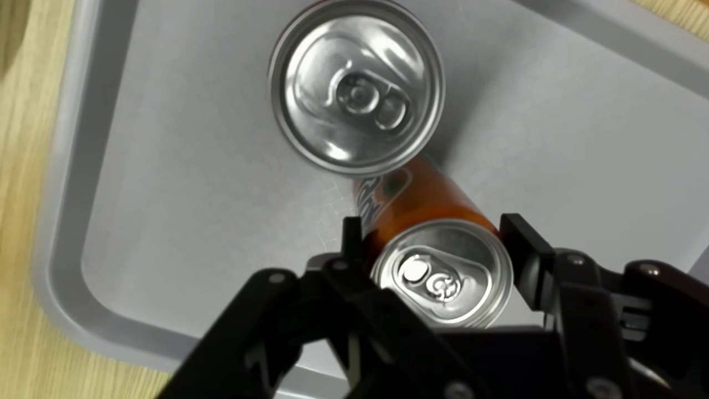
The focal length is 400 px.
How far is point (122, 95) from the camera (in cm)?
21.7
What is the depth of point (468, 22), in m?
0.21
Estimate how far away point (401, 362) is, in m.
0.07
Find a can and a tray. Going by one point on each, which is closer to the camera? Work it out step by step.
Can: pixel (358, 83), depth ≈ 12.2 cm
Tray: pixel (185, 198), depth ≈ 23.9 cm
Depths: 12.2 < 23.9
Answer: can
